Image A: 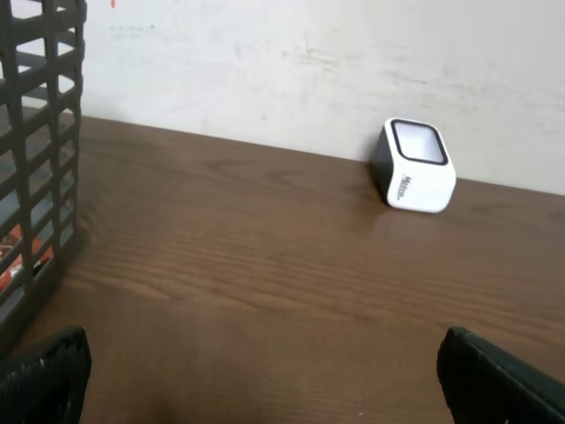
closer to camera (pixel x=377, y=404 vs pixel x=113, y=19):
pixel x=377, y=404
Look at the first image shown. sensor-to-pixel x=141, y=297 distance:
0.30 meters
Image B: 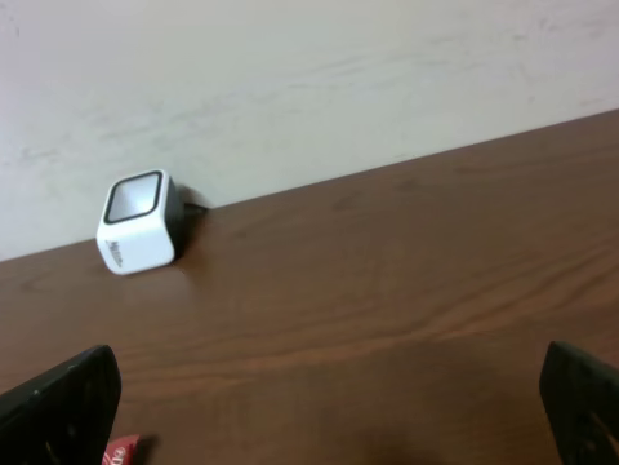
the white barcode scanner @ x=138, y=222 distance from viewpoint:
0.49 meters
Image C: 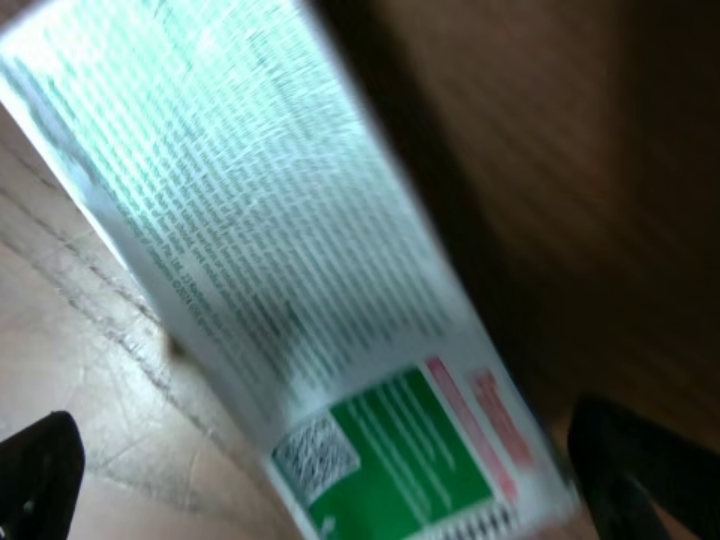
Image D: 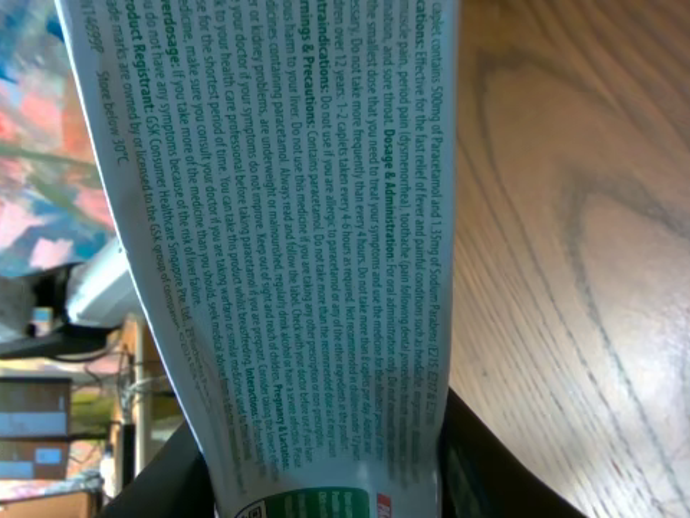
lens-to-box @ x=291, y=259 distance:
0.06 meters
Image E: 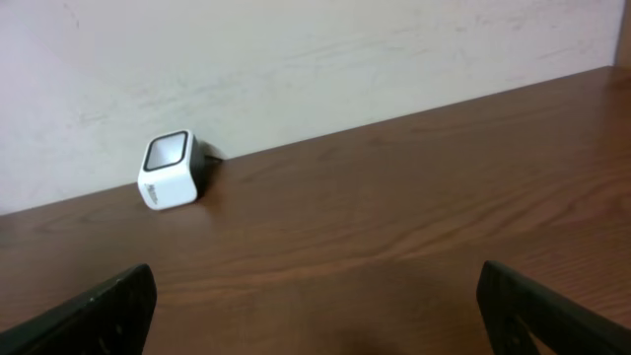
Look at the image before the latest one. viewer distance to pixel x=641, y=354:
0.22 meters
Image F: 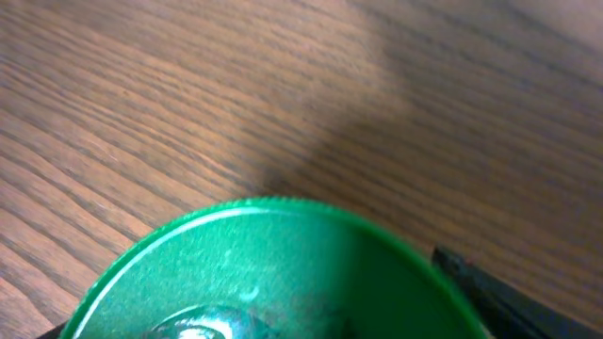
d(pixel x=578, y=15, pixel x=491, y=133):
0.07 meters
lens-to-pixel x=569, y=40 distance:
0.13 meters
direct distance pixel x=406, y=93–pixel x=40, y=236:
0.17 meters
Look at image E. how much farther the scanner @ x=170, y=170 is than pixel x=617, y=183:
0.16 meters
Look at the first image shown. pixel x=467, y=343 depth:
0.08 meters
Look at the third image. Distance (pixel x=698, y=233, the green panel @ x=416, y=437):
0.07 meters
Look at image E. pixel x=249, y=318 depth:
0.30 meters
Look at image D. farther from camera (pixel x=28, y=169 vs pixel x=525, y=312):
pixel x=28, y=169
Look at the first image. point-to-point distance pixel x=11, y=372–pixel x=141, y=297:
0.25 meters
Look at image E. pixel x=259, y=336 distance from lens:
0.28 meters
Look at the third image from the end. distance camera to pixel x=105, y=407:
1.74 meters
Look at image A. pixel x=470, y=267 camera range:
0.44 meters
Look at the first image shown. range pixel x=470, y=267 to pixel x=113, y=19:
0.55 meters
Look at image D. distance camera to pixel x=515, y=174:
0.28 meters
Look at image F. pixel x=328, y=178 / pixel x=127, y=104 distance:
0.10 meters
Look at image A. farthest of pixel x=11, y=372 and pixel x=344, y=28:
pixel x=344, y=28
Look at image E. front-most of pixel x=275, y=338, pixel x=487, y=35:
pixel x=275, y=338
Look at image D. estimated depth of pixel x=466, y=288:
0.31 meters
